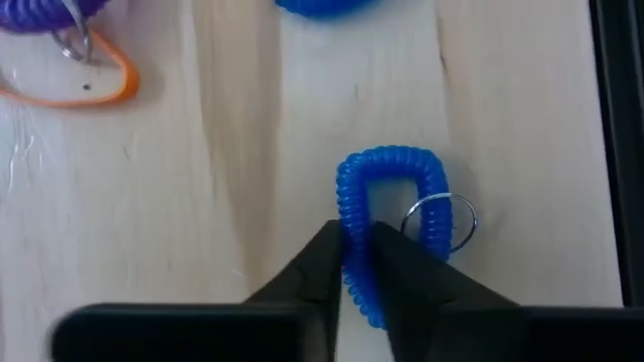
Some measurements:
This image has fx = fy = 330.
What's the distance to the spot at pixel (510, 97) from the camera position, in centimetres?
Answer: Close to 9 cm.
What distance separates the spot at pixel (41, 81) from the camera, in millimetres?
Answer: The camera is 96 mm from the spot at pixel (41, 81).
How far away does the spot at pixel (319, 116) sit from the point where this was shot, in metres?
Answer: It's 0.09 m away.
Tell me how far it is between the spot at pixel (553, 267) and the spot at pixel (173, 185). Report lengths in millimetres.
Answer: Around 115 mm, point to point.
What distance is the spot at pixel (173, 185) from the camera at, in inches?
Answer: Close to 4 in.
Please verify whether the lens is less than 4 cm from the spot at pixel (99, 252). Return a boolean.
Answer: False
